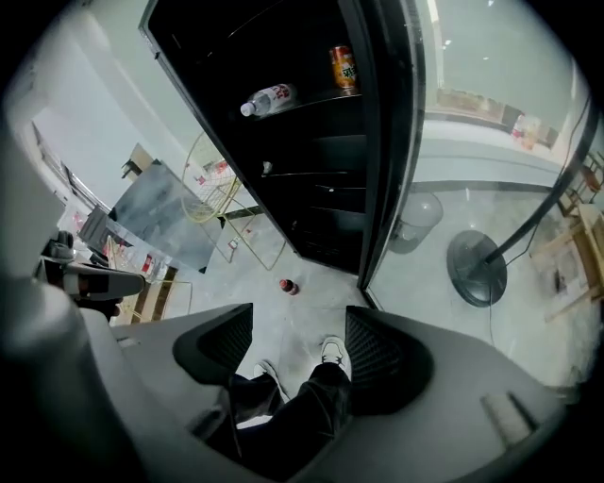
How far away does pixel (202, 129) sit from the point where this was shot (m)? 0.747 m
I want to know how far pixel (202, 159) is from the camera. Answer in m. 0.971 m
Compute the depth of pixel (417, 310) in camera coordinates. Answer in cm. 47.7 cm
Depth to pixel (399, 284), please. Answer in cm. 56.2 cm
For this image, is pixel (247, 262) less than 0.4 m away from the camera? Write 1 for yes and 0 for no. 0
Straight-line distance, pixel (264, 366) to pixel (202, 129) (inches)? 59.3 in
